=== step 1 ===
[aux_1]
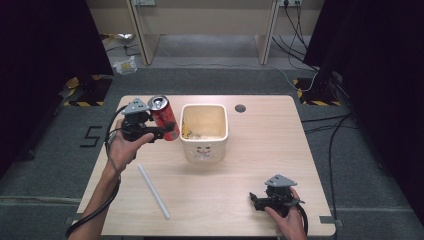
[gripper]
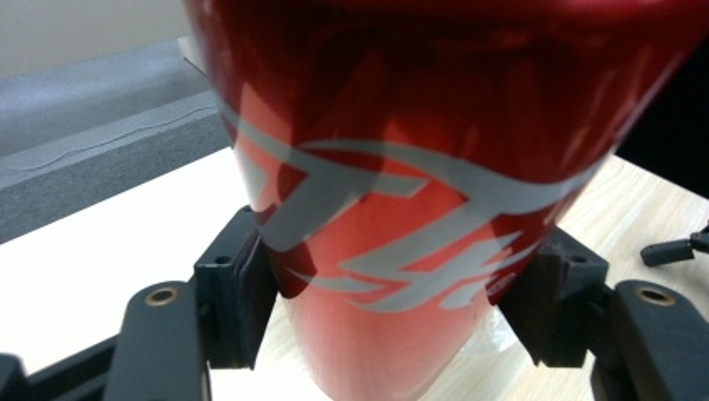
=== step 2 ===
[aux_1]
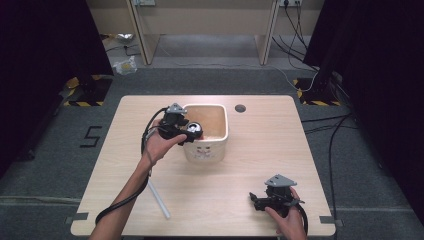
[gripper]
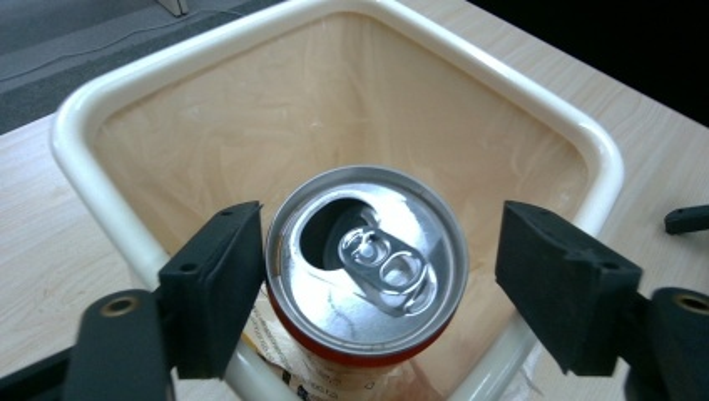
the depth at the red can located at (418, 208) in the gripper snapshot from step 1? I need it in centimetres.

5.0 cm from the camera.

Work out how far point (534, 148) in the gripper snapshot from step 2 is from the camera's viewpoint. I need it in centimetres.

The camera is 16.3 cm from point (534, 148) in the gripper snapshot from step 2.

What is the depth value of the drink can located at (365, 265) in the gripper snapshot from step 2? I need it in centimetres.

Estimated at 9.5 cm.

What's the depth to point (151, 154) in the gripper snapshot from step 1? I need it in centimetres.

141.2 cm.

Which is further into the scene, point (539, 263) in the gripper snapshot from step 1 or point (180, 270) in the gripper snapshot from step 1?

Point (180, 270) in the gripper snapshot from step 1, it's more distant.

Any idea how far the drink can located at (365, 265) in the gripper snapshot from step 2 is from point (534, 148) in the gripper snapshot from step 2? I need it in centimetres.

Roughly 11.2 cm in a straight line.

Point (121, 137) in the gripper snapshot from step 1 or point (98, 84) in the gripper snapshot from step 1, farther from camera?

Point (98, 84) in the gripper snapshot from step 1.

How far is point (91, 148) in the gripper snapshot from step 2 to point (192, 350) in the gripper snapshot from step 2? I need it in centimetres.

8.5 cm or so.

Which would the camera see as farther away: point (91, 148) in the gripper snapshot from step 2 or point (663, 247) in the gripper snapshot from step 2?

It's point (663, 247) in the gripper snapshot from step 2.

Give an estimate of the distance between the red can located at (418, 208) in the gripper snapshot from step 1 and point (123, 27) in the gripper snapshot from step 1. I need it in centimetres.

They're about 147.3 cm apart.

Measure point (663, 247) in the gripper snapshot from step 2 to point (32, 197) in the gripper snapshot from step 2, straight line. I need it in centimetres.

~49.0 cm

